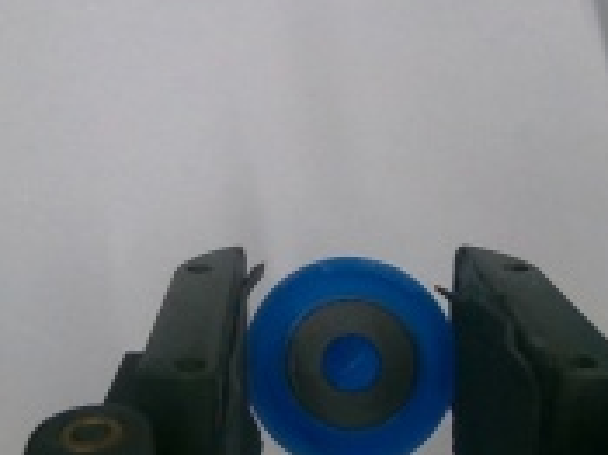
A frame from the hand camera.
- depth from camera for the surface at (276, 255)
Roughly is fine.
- 0.16 m
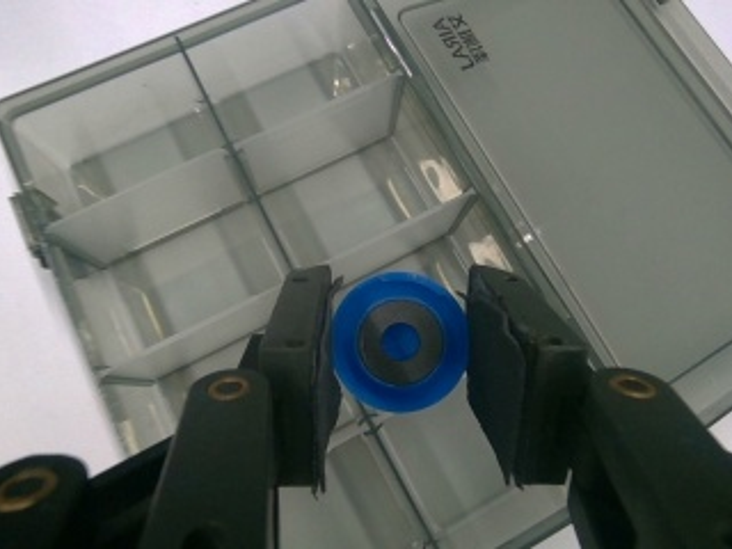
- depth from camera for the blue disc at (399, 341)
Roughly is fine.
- 0.09 m
